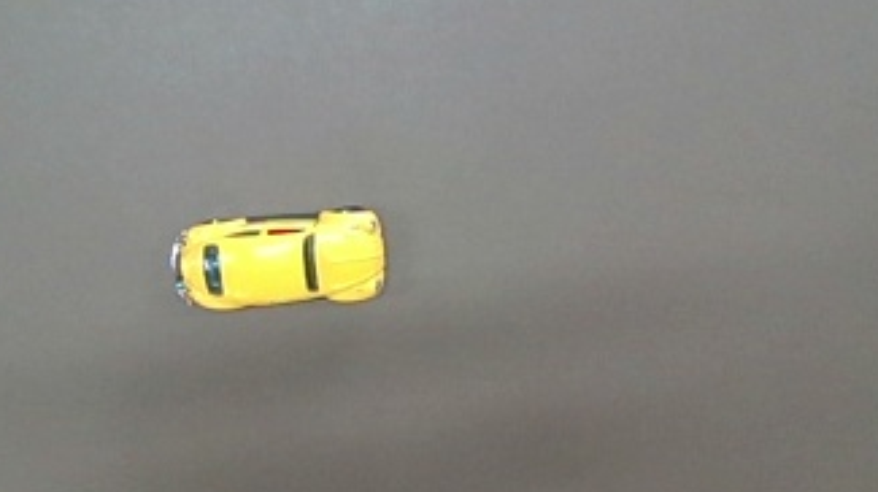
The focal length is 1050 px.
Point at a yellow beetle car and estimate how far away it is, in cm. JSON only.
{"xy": [255, 260], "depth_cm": 53.1}
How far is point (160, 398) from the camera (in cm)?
57.0
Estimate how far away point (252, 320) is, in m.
0.566
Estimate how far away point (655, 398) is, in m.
0.581
